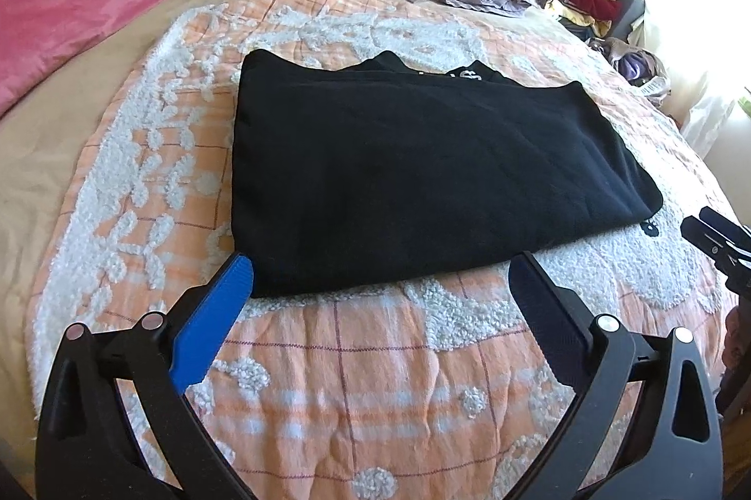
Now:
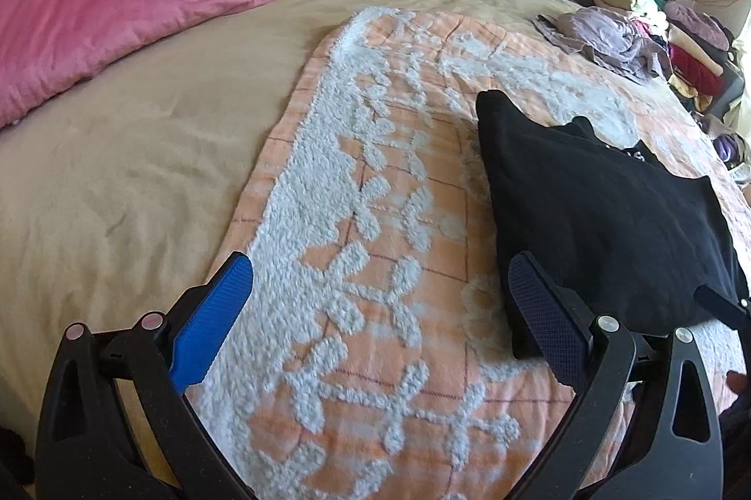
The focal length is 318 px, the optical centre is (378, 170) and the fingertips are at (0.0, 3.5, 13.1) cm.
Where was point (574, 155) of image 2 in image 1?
[357, 89]
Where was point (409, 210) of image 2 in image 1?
[171, 177]
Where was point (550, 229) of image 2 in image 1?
[289, 165]
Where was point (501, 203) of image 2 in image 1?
[237, 153]
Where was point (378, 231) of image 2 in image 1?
[146, 199]
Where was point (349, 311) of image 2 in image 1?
[117, 265]
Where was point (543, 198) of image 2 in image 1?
[288, 136]
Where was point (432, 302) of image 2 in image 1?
[179, 250]
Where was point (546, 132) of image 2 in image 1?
[325, 75]
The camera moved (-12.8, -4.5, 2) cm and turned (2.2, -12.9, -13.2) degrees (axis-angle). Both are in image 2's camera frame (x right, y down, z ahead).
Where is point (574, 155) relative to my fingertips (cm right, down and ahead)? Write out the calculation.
Match in image 1: (357, 89)
Lens distortion: too large to triangulate
Depth by eye ~ 25.4 cm
Right of the camera ~ 18.1 cm
Down from the camera ~ -1.4 cm
From the fingertips = (right, down, depth) - fingertips = (18.1, -1.4, 25.4) - (0.0, 3.5, 13.1) = (18.1, -4.9, 12.3) cm
Between the fingers? no
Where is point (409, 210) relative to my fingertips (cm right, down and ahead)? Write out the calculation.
Match in image 1: (171, 177)
Lens distortion: too large to triangulate
Depth by eye ~ 21.7 cm
Right of the camera = (x - centre x) * depth / focal length = (409 - 378) * 21.7 / 318 = 2.1 cm
Down from the camera = (y - centre y) * depth / focal length = (210 - 170) * 21.7 / 318 = 2.7 cm
From the fingertips = (right, down, depth) - fingertips = (2.1, 2.7, 21.7) - (0.0, 3.5, 13.1) = (2.1, -0.8, 8.6) cm
Between the fingers? no
